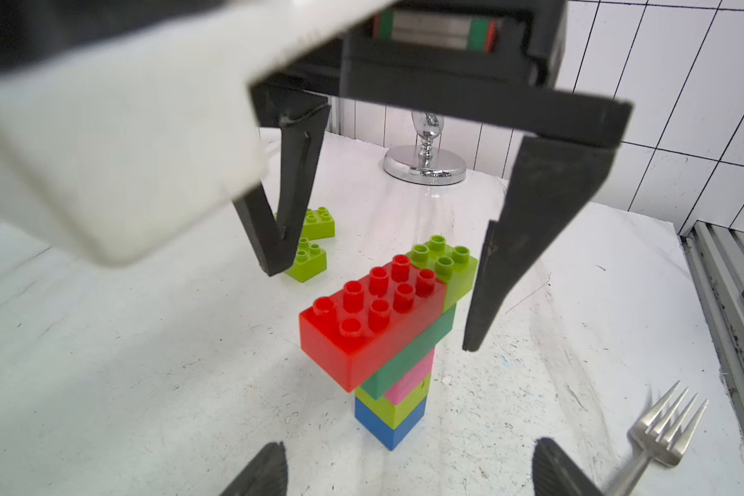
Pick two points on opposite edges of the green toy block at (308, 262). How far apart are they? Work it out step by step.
Real size ≈ 3.8 cm
Endpoints: (300, 282), (317, 244)
Size in the image = sqrt((317 - 300)^2 + (282 - 244)^2) = 42 px
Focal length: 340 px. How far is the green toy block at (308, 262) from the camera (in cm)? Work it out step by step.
Distance = focal length * real size / size in the image = 340 * 3.8 / 42 = 30.8 cm
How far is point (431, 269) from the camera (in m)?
0.17
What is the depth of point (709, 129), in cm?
49.2
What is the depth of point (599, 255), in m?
0.40
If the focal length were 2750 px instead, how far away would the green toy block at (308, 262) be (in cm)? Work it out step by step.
Distance = focal length * real size / size in the image = 2750 * 3.8 / 42 = 248.8 cm
